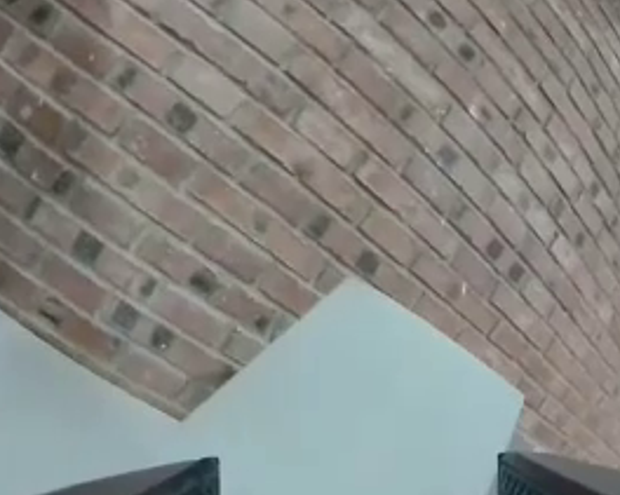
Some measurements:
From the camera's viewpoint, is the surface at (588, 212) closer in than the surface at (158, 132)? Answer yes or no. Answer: No
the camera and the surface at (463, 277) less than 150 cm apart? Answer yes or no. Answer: Yes
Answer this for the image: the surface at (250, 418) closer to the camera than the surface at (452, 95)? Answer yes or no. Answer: Yes
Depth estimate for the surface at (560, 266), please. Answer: About 66.1 cm
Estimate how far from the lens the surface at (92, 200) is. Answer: About 48.9 cm
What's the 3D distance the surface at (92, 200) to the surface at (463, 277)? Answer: About 62.8 cm
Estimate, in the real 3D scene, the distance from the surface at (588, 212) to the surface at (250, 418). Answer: About 83.9 cm
